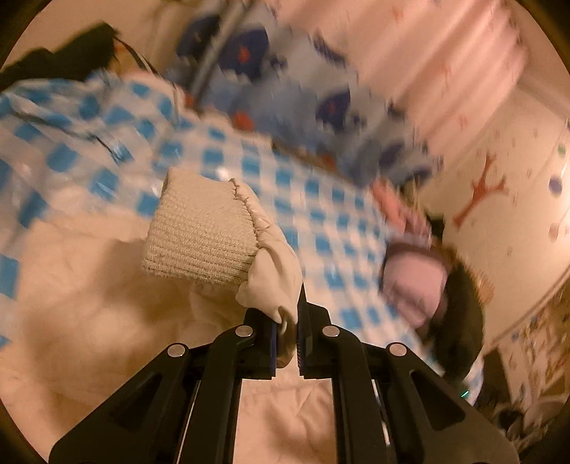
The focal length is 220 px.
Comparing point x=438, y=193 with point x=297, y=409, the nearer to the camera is point x=297, y=409.
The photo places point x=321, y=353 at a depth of 7.0 cm.
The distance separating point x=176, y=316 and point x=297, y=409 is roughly 21.9 cm.
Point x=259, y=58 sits 61.1 cm from the camera.
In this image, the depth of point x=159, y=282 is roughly 26.8 cm.
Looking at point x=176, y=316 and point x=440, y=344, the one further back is point x=440, y=344.
